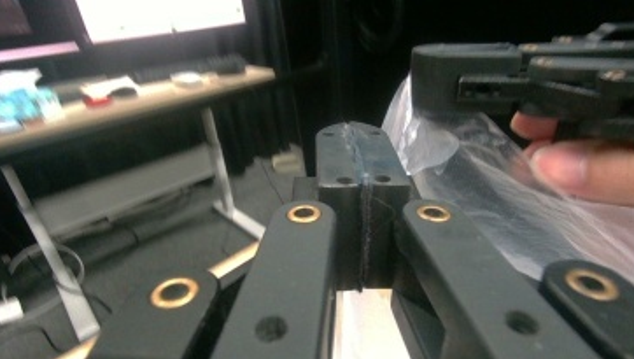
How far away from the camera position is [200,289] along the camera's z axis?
2.39 inches

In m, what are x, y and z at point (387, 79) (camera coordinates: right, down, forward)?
(0.286, -0.401, 1.519)

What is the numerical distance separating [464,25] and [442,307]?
53.50 inches

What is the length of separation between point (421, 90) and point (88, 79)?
1725 mm

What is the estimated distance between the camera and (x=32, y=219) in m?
1.370

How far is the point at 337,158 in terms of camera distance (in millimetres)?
102

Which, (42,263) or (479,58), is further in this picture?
(42,263)

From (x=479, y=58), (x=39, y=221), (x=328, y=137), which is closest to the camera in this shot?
(x=328, y=137)

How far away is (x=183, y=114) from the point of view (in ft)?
3.707

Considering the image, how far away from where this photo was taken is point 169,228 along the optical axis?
184.9 cm

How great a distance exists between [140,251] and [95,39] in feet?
2.886

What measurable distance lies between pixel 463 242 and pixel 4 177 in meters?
1.710

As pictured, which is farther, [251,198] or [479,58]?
[251,198]

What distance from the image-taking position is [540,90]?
15.5 cm

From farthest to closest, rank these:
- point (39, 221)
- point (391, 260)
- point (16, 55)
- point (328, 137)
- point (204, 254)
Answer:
point (204, 254), point (39, 221), point (16, 55), point (328, 137), point (391, 260)

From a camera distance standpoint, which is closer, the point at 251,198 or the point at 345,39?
the point at 345,39

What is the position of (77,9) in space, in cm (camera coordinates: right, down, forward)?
(-81.6, -58.1, 131.5)

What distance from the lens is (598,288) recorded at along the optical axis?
0.198ft

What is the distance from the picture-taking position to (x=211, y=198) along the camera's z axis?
6.782 ft

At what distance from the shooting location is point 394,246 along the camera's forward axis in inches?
3.55

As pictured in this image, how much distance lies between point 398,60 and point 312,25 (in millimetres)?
475

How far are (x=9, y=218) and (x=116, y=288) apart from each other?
1.478 ft

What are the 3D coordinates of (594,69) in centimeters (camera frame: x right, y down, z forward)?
(10.8, -4.3, 14.3)
